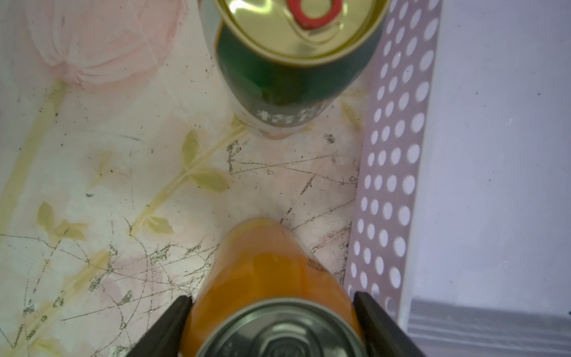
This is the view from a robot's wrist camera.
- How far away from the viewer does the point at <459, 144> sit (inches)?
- That's 8 inches.
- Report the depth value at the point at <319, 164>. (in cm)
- 18 centimetres.
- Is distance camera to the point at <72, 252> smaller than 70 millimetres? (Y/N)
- N
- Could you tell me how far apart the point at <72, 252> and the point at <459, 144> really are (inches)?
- Around 12 inches.
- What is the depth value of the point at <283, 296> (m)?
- Approximately 0.07 metres.
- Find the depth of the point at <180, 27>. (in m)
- Roughly 0.17 metres.
